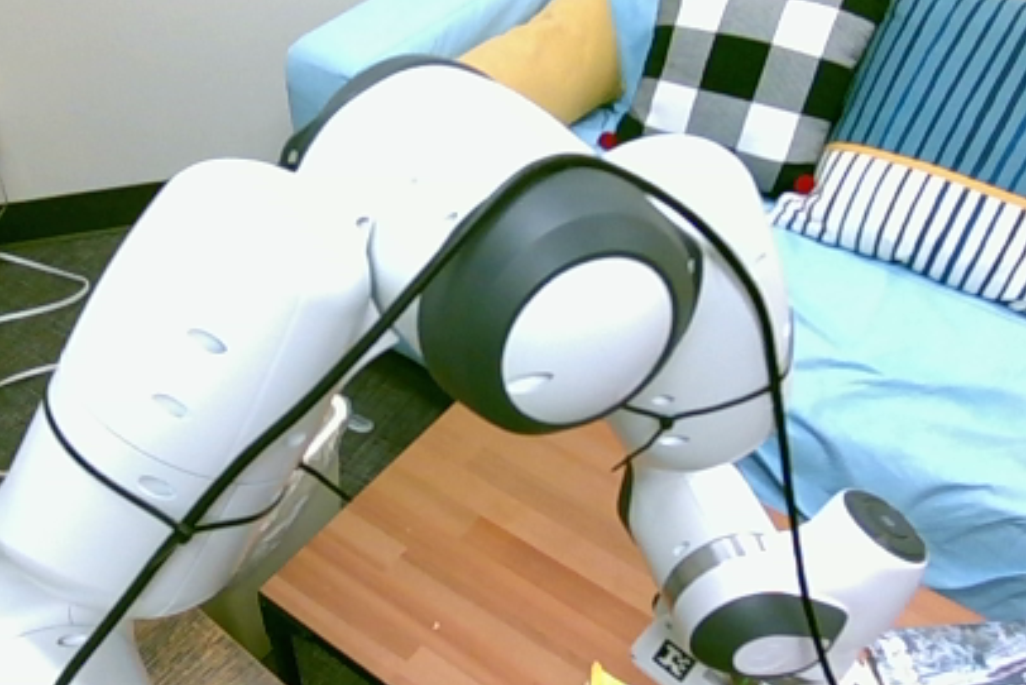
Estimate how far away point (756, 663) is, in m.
0.659
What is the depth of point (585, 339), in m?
0.343
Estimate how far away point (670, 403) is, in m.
0.478
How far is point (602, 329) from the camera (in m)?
0.343
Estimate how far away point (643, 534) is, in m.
0.721
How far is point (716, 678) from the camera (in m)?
0.801
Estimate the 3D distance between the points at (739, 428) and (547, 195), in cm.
21.1
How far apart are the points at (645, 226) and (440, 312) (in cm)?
7.9
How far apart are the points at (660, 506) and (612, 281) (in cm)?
40.3
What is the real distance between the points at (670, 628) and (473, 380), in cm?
52.9
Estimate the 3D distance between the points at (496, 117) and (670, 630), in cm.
55.1
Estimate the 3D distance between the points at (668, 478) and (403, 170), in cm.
40.6
